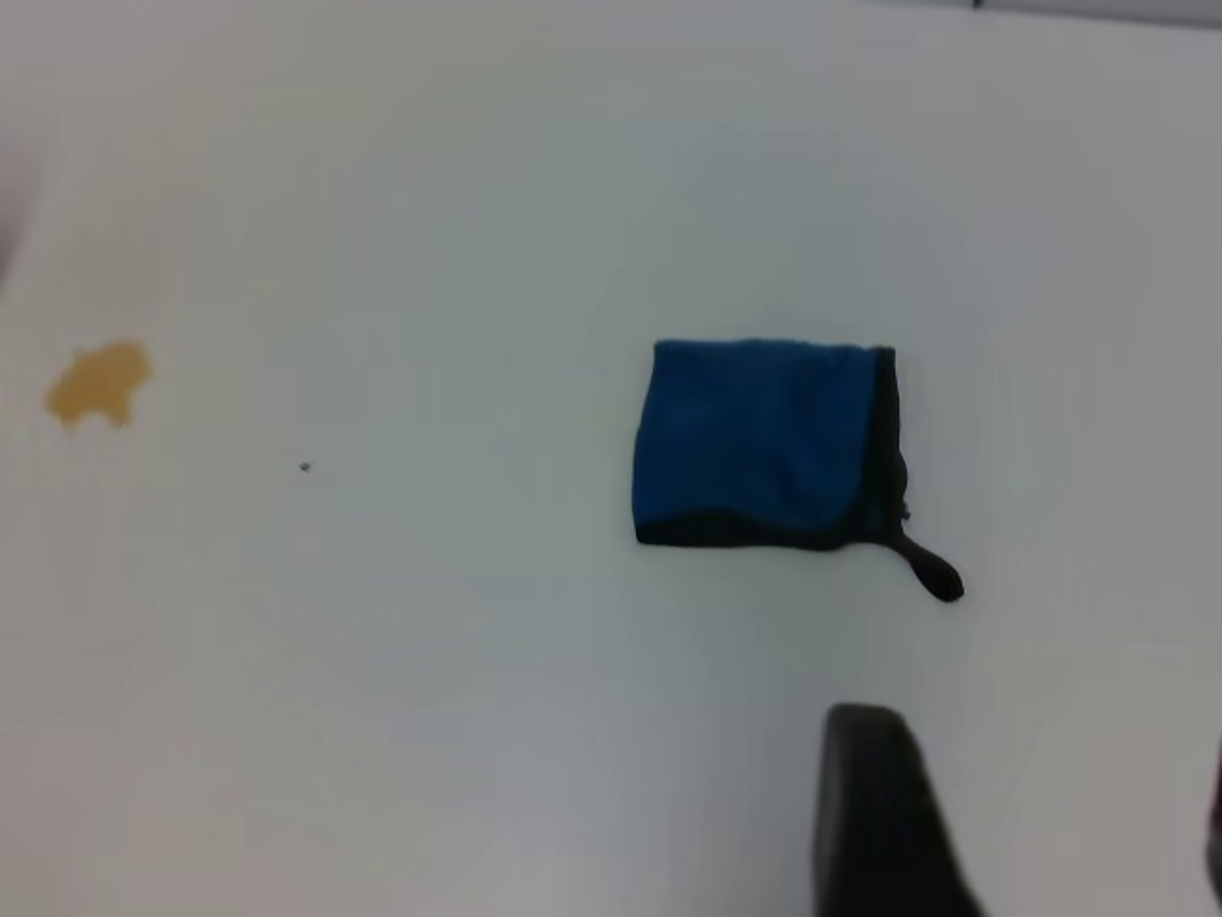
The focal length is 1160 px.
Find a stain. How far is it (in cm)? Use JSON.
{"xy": [104, 377], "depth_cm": 57.8}
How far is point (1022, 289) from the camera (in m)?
0.599
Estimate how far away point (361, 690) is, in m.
0.507
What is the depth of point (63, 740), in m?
0.499
